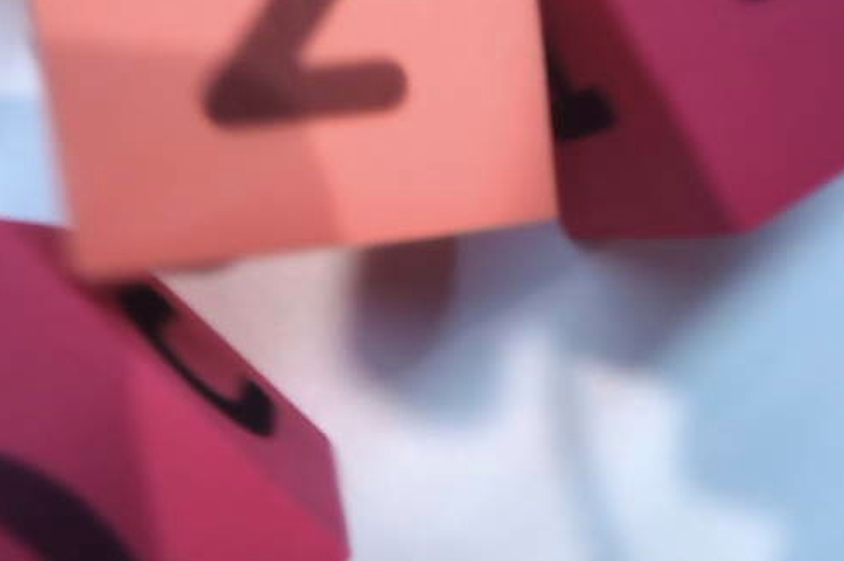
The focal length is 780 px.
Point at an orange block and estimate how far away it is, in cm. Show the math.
Location: (290, 61)
Opposite edges: (48, 78), (538, 19)
Span in pixels = sqrt((538 - 48)^2 + (78 - 19)^2) = 494 px
Physical span: about 4.9 cm
Depth = focal length * physical span / span in pixels = 780 * 4.9 / 494 = 7.7 cm
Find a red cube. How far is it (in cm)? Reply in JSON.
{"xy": [85, 511], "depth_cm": 7.5}
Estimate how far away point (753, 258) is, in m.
0.14
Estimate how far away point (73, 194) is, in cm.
7.5
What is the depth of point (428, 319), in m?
0.13
